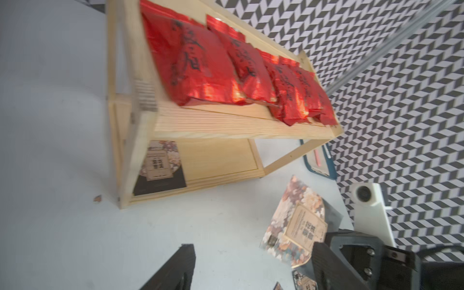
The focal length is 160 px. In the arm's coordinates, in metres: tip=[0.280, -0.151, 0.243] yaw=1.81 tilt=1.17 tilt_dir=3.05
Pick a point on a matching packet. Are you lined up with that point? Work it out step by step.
Matching packet: pixel (160, 168)
Spot straight below the gripper: (155, 261)
Error right in the image ≈ -0.033 m (measured parallel to the ground, though from here the point appears right of the landing spot)
Error up in the image ≈ 0.131 m
Image right, in the arm's axes = (cos(yaw), sin(yaw)) = (cos(1.81), sin(1.81)) = (-0.237, 0.972)
Image up, in the arm's axes = (-sin(yaw), cos(yaw)) = (-0.972, -0.237)
Move = error right × image right + error up × image up = -0.033 × (-0.237, 0.972) + 0.131 × (-0.972, -0.237) = (-0.120, -0.063) m
New position = tip + move = (0.280, -0.151) + (-0.120, -0.063) = (0.160, -0.214) m
Length of the move = √((-0.120)² + (-0.063)²) = 0.136 m
Lined up (within 0.02 m)? 0.136 ≥ 0.02, so no
